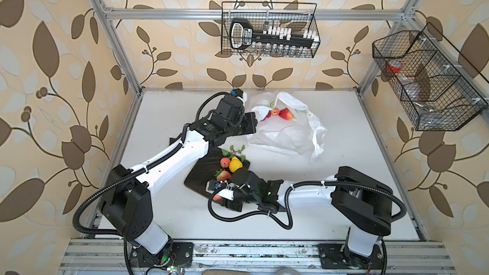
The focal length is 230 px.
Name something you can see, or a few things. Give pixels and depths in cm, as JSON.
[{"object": "green leafy fake sprig", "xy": [231, 153], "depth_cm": 96.7}, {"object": "black socket tool set", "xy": [277, 40], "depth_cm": 84.7}, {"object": "red cup in basket", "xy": [394, 66], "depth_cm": 89.3}]
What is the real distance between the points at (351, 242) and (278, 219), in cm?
19.7
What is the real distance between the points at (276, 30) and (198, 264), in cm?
81.7
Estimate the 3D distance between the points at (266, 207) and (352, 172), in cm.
25.6
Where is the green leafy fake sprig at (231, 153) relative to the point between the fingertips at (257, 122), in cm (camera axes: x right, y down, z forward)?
-9.2, 13.4, 14.9
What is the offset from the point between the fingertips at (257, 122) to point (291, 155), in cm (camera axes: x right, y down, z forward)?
13.5, 12.3, 5.6
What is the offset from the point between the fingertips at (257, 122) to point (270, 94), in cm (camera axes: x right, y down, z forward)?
7.1, -11.3, 17.1
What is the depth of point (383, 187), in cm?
49.4
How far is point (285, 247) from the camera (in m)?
0.779
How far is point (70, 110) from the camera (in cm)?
79.0
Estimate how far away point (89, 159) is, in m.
0.884
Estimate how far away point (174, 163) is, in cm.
49.8
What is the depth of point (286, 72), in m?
1.180
